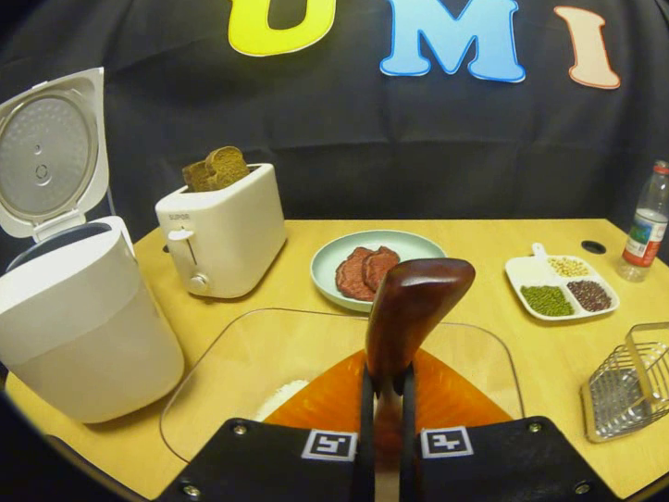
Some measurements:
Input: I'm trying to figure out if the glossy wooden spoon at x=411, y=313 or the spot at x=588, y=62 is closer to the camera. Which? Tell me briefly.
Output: The glossy wooden spoon at x=411, y=313 sits closer.
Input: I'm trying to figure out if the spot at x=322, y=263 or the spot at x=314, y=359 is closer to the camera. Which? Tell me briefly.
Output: The spot at x=314, y=359 sits closer.
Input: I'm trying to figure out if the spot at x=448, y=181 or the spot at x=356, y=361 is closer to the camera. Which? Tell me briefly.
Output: The spot at x=356, y=361 sits closer.
